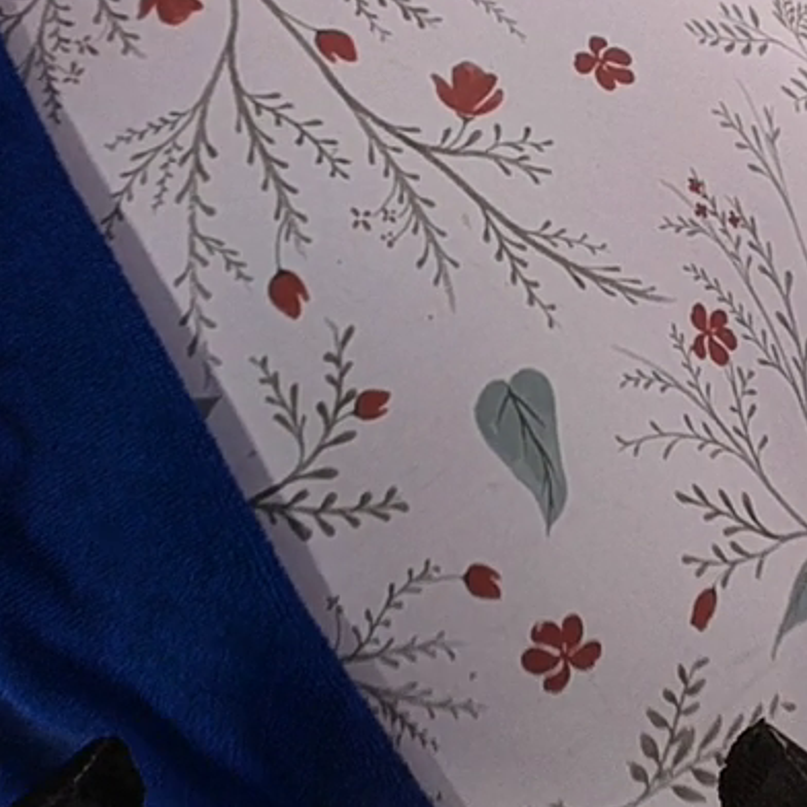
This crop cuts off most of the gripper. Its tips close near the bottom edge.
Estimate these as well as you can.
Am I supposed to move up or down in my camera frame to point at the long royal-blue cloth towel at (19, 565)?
Up.
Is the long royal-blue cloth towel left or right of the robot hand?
Left.
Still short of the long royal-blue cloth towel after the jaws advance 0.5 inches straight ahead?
Yes.
